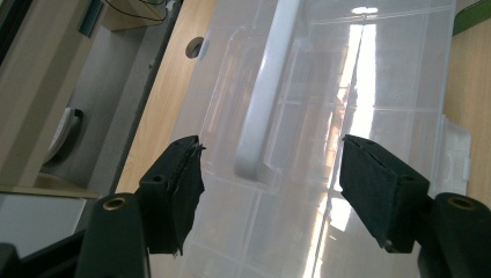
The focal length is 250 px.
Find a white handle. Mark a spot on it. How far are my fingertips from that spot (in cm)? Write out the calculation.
Where the fingertips would meet: at (267, 154), depth ≈ 11.4 cm
White handle: at (255, 156), depth ≈ 11.8 cm
Ahead = object depth − fingertip depth = 11.8 − 11.4 = 0.4 cm
Right of the fingertips ≈ -0.5 cm
Down from the fingertips ≈ 0.1 cm
Straight-line distance = √(ahead² + right² + down²) = √(0.4² + (-0.5)² + 0.1²) = 0.6 cm
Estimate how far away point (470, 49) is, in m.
0.284
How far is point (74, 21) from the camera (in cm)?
121.4
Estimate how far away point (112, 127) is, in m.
1.523
